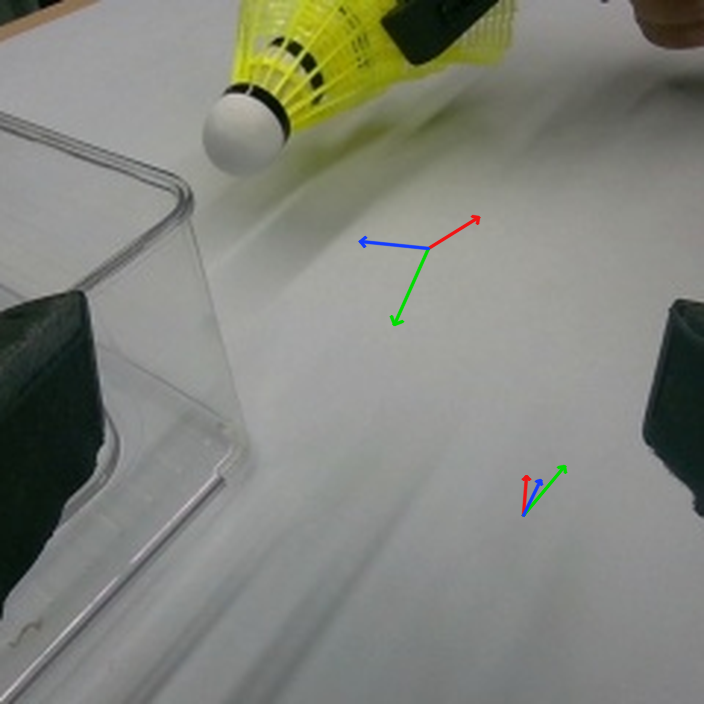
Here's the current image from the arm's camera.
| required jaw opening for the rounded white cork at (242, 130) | 1.0 in. |
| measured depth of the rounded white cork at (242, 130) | 8.5 in. |
